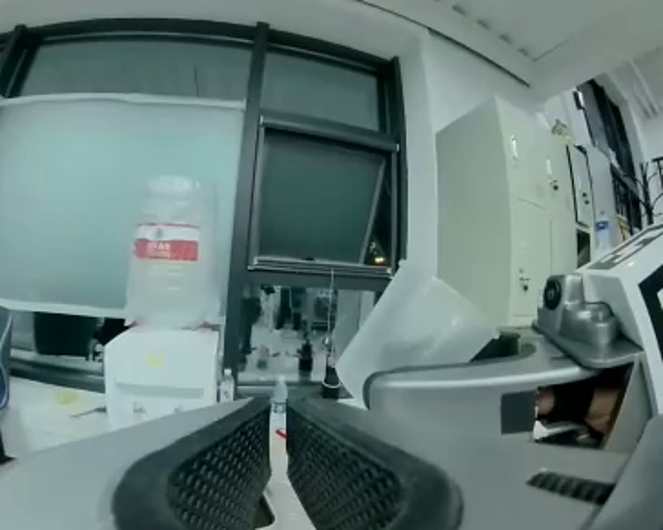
Which one is farther, camera-wise: point (410, 61) or point (115, 417)? point (410, 61)
From this vantage point, how far off is point (62, 179)? Give it in m. 1.010
How far is point (70, 290) from me, looking through this camera? Give it in m. 1.027
What's the distance to point (99, 70) from the camera position? Give it in m. 1.116
How far back from the lens is point (305, 208)? Give it in m. 1.586
Depth estimate for point (330, 51), please. Give it in m. 1.608
